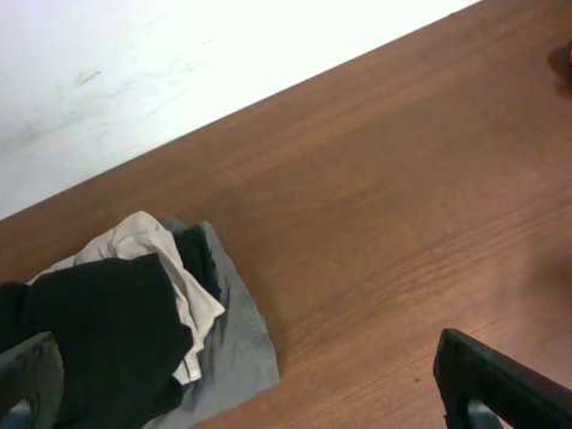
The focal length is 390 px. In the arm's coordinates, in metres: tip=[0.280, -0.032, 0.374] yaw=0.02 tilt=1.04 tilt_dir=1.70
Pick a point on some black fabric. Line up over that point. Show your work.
Black fabric: pixel (191, 240)
Where the gripper would land: below the image
Gap right in the image: about -0.139 m
Gap up in the image: about 0.220 m
Image right, in the arm's axes = (cos(yaw), sin(yaw)) = (cos(0.02), sin(0.02)) = (1.000, 0.020)
Image up, in the arm's axes = (-sin(yaw), cos(yaw)) = (-0.020, 1.000)
Move = gap right * image right + gap up * image up = -0.139 * (1.000, 0.020) + 0.220 * (-0.020, 1.000) = (-0.143, 0.217) m
Goal = tip + move = (0.280, -0.032) + (-0.143, 0.217) = (0.137, 0.185) m
Length of the move = sqrt((-0.143)^2 + 0.217^2) = 0.260 m
Lined up before moving (within 0.02 m)? 0.260 >= 0.02, so no
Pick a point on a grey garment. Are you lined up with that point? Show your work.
Grey garment: pixel (238, 356)
Where the gripper would land: below the image
Gap right in the image: about -0.076 m
Gap up in the image: about 0.075 m
Image right, in the arm's axes = (cos(yaw), sin(yaw)) = (cos(0.02), sin(0.02)) = (1.000, 0.020)
Image up, in the arm's axes = (-sin(yaw), cos(yaw)) = (-0.020, 1.000)
Move = gap right * image right + gap up * image up = -0.076 * (1.000, 0.020) + 0.075 * (-0.020, 1.000) = (-0.077, 0.073) m
Goal = tip + move = (0.280, -0.032) + (-0.077, 0.073) = (0.203, 0.041) m
Length of the move = sqrt((-0.077)^2 + 0.073^2) = 0.106 m
Lined up (within 0.02 m)? 0.106 >= 0.02, so no
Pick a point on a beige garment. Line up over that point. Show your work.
Beige garment: pixel (140, 237)
Where the gripper would land: below the image
Gap right in the image: about -0.167 m
Gap up in the image: about 0.182 m
Image right, in the arm's axes = (cos(yaw), sin(yaw)) = (cos(0.02), sin(0.02)) = (1.000, 0.020)
Image up, in the arm's axes = (-sin(yaw), cos(yaw)) = (-0.020, 1.000)
Move = gap right * image right + gap up * image up = -0.167 * (1.000, 0.020) + 0.182 * (-0.020, 1.000) = (-0.171, 0.179) m
Goal = tip + move = (0.280, -0.032) + (-0.171, 0.179) = (0.109, 0.147) m
Length of the move = sqrt((-0.171)^2 + 0.179^2) = 0.248 m
Lined up before moving (within 0.02 m)? 0.248 >= 0.02, so no
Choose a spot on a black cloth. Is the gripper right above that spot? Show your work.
Black cloth: pixel (103, 303)
Where the gripper would land: below the image
Gap right in the image: about -0.179 m
Gap up in the image: about 0.101 m
Image right, in the arm's axes = (cos(yaw), sin(yaw)) = (cos(0.02), sin(0.02)) = (1.000, 0.020)
Image up, in the arm's axes = (-sin(yaw), cos(yaw)) = (-0.020, 1.000)
Move = gap right * image right + gap up * image up = -0.179 * (1.000, 0.020) + 0.101 * (-0.020, 1.000) = (-0.181, 0.097) m
Goal = tip + move = (0.280, -0.032) + (-0.181, 0.097) = (0.099, 0.065) m
Length of the move = sqrt((-0.181)^2 + 0.097^2) = 0.205 m
Lined up (within 0.02 m)? 0.205 >= 0.02, so no
